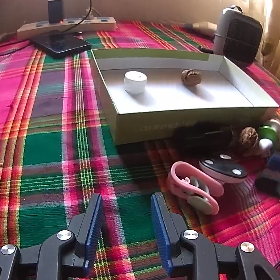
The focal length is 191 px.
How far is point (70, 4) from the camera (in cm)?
44.3
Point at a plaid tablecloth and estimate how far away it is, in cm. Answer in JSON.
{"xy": [18, 141], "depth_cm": 16.4}
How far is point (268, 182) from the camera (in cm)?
11.7
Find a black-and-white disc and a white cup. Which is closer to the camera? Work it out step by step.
Black-and-white disc: pixel (222, 168), depth ≈ 14.3 cm
White cup: pixel (135, 82), depth ≈ 21.1 cm
Compare the depths: 14.3 < 21.1
Closer: black-and-white disc
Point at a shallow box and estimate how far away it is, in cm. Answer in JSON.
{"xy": [188, 123], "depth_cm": 17.2}
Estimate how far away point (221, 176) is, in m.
0.14
